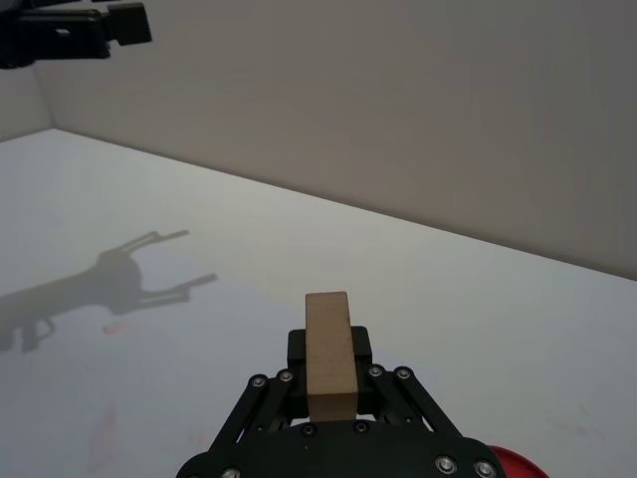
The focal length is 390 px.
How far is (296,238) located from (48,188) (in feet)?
1.116

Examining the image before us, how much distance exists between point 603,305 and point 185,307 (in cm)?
34.1

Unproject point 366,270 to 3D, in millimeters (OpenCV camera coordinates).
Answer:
(46, 28, 359)

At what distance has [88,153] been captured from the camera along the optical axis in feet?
1.942

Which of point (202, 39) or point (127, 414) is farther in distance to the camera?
point (202, 39)

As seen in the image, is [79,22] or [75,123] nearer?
[79,22]

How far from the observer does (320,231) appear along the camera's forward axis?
411 millimetres

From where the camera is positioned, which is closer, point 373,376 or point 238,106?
point 373,376

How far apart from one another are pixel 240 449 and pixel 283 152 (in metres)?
0.401

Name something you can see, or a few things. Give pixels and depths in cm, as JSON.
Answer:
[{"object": "stamp", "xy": [328, 355], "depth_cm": 14.6}]

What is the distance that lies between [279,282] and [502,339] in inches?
7.19

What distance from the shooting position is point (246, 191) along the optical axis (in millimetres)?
486

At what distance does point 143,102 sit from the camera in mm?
548

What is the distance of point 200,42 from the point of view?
1.465ft

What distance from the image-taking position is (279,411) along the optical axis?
12.8 centimetres

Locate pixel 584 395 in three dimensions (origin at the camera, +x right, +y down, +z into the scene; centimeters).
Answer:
(17.3, 10.1, 25.1)

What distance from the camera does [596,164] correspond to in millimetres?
316

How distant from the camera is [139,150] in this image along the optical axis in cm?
60.4
